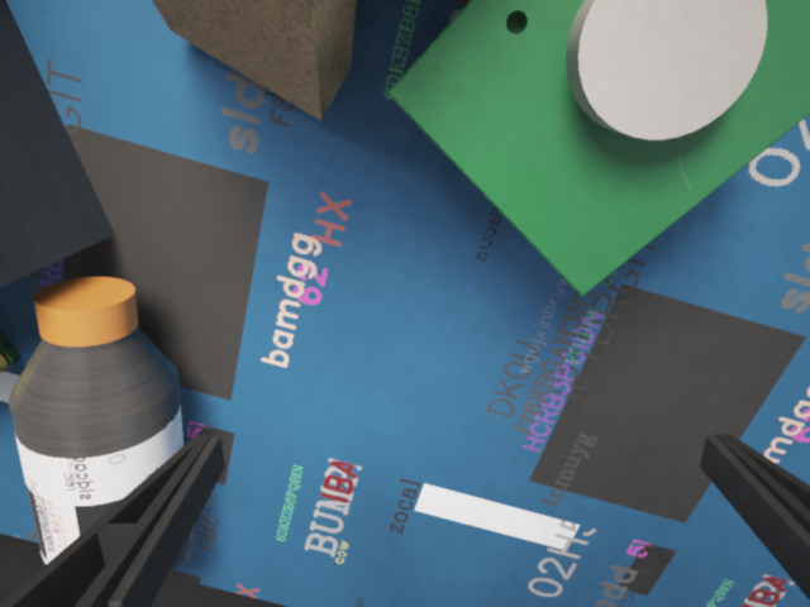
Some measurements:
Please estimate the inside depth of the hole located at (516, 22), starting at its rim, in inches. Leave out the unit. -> 0.2
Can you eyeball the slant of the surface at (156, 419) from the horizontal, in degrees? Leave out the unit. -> 72
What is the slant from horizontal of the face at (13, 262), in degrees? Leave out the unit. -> 90
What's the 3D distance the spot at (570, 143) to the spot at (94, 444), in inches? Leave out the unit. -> 6.8
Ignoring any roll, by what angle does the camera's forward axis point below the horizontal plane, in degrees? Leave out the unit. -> 67
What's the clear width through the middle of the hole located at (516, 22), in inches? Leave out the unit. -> 0.2
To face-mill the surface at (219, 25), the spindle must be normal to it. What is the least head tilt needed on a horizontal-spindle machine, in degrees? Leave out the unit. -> 24
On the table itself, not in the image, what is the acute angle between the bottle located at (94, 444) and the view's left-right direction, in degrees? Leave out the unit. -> 84
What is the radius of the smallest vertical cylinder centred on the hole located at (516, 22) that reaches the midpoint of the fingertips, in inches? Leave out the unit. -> 3.3
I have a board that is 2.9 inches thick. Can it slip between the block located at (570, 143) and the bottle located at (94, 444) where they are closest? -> Yep.
